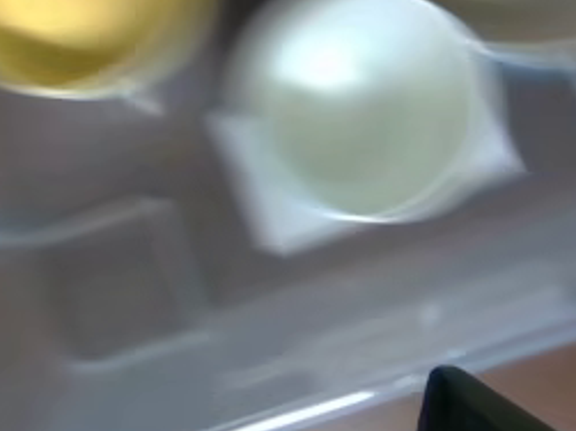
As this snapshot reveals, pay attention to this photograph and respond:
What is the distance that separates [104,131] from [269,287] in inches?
4.49

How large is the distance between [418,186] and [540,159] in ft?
0.472

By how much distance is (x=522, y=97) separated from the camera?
0.384 m

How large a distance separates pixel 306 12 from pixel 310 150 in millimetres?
47

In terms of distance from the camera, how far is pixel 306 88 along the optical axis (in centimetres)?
25.2

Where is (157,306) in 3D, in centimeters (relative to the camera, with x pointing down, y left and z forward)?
(4.6, 6.6, 37.4)

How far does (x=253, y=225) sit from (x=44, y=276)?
10.9 centimetres

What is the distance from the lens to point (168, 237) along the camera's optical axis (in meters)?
0.374

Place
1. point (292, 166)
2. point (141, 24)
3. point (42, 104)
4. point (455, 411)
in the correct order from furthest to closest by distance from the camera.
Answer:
point (42, 104) → point (141, 24) → point (292, 166) → point (455, 411)

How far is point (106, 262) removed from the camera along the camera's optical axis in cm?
37.2

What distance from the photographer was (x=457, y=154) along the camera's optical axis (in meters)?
0.264

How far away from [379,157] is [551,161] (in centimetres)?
15.5

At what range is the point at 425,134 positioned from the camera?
265mm

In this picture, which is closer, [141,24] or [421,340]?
[141,24]

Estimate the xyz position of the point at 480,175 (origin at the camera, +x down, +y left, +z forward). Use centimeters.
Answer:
(-2.0, -9.0, 38.3)

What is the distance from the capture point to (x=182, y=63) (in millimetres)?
372

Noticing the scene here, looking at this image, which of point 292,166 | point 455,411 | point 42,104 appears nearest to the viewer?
point 455,411

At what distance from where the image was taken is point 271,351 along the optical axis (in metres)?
0.379

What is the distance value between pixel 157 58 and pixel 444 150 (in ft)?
0.420

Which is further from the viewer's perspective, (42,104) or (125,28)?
(42,104)

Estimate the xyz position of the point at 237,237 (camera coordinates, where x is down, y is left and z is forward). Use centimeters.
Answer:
(1.1, 2.6, 37.6)

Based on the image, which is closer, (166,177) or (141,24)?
(141,24)

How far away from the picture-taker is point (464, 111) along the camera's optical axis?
0.261 metres
